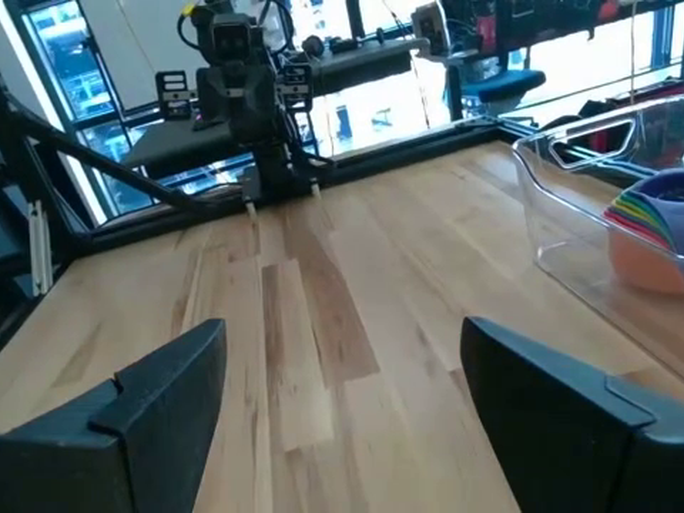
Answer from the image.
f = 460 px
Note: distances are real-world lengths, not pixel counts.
The segment joining the spot at pixel (x=257, y=337) and the spot at pixel (x=315, y=331) has a length of 6 centimetres.
From the viewpoint of this photo, the spot at pixel (x=207, y=42) is 56 centimetres away.
The spot at pixel (x=389, y=384) has a depth from the camera of 34 centimetres.
The straight-line distance between the spot at pixel (x=470, y=252) and the spot at pixel (x=207, y=42) is 40 centimetres.
The spot at pixel (x=482, y=170) and the spot at pixel (x=470, y=252) differ in depth, and the closer of them is the spot at pixel (x=470, y=252).
From the camera's viewpoint, the farther of the spot at pixel (x=257, y=337) and the spot at pixel (x=624, y=346) is the spot at pixel (x=257, y=337).
The spot at pixel (x=315, y=331) appears at a camera distance of 41 centimetres.
